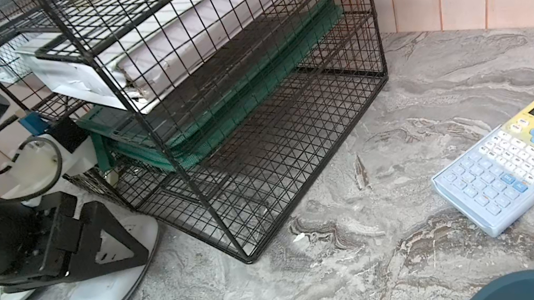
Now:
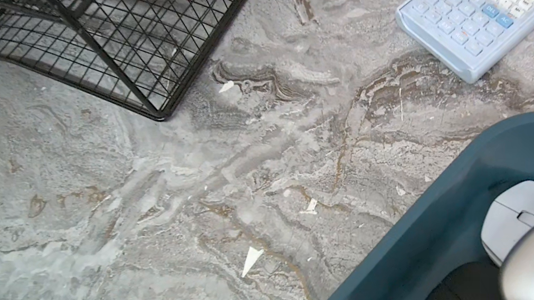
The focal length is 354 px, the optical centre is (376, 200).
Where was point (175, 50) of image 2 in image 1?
[266, 210]
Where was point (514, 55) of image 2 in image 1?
[532, 213]
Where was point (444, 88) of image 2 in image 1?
[471, 241]
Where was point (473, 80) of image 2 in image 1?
[495, 234]
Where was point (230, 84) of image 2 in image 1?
[302, 235]
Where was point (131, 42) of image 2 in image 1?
[238, 205]
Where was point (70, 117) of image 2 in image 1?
[188, 259]
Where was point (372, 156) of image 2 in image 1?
[408, 298]
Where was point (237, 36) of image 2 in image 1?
[311, 199]
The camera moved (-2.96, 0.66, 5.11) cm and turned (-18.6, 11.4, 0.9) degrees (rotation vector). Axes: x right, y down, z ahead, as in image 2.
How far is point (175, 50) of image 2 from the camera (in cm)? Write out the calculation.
Match in image 1: (266, 210)
Lens distortion: small, but non-square pixels can throw off triangulation
Estimated depth: about 28.9 cm
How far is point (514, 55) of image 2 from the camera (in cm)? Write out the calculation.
Match in image 1: (532, 213)
Lens distortion: small, but non-square pixels can throw off triangulation
Estimated depth: about 26.2 cm
